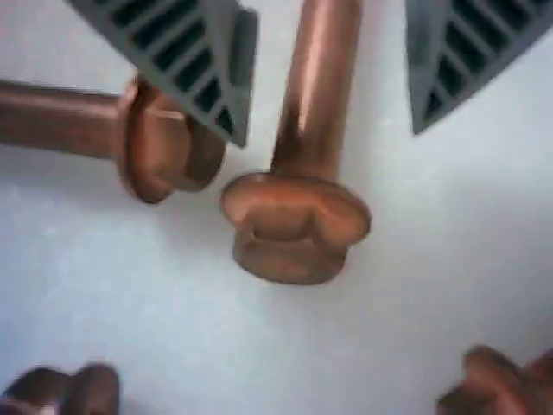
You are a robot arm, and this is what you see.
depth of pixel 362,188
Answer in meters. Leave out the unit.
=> 0.150
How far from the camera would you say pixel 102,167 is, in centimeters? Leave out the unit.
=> 14.3
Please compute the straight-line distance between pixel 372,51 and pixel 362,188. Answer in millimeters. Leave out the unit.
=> 49
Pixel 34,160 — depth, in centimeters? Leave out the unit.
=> 14.1
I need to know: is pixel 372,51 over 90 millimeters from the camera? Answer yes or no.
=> Yes.
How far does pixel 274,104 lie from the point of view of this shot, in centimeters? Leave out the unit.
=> 13.9
